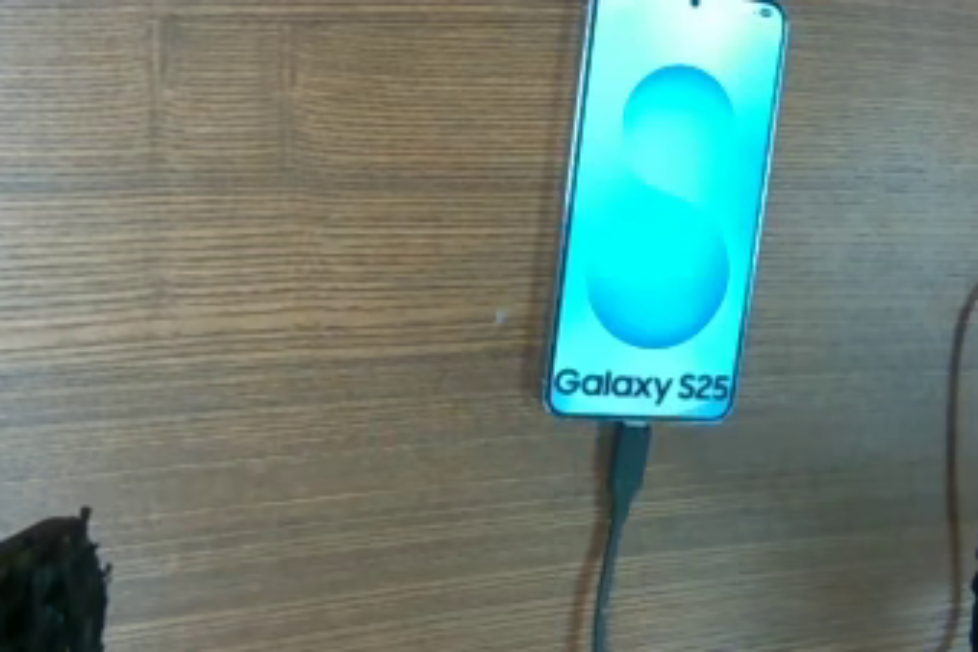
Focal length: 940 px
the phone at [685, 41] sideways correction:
right by 0.043 meters
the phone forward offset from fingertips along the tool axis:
0.235 meters
